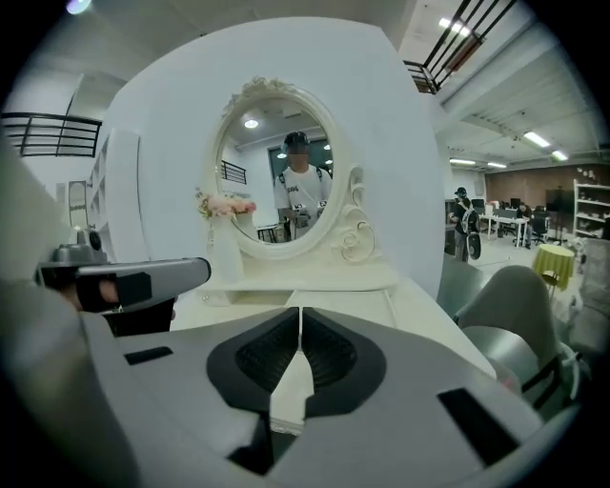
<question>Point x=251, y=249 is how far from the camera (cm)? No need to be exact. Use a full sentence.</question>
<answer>The camera sees point x=251, y=249 at a depth of 52 centimeters.</answer>
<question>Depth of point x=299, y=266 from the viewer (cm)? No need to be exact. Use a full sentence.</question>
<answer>Point x=299, y=266 has a depth from the camera of 51 centimeters.</answer>
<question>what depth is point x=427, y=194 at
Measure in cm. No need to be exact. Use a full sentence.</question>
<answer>In this image, the depth of point x=427, y=194 is roughly 41 centimeters.</answer>
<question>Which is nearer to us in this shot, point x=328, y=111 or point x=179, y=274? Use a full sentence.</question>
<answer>Between point x=328, y=111 and point x=179, y=274, the one more in the foreground is point x=179, y=274.</answer>
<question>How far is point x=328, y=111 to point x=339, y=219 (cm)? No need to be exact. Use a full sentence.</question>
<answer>A straight line from point x=328, y=111 to point x=339, y=219 would be 36 centimeters long.</answer>
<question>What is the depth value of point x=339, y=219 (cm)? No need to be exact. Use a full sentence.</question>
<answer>Seen from the camera, point x=339, y=219 lies at a depth of 45 centimeters.</answer>
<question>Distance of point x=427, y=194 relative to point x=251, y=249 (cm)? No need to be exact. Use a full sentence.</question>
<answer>The direct distance between point x=251, y=249 and point x=427, y=194 works out to 68 centimeters.</answer>
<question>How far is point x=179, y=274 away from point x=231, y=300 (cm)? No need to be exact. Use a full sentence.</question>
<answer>Taking depth into account, point x=179, y=274 and point x=231, y=300 are 47 centimeters apart.</answer>
